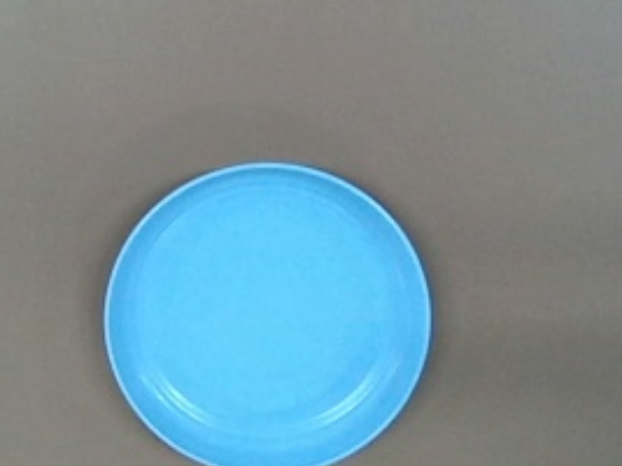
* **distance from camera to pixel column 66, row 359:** 571mm.
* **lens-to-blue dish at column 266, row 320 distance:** 568mm.
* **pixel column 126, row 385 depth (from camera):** 559mm.
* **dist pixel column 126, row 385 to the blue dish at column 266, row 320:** 96mm.
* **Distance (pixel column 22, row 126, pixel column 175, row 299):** 142mm.
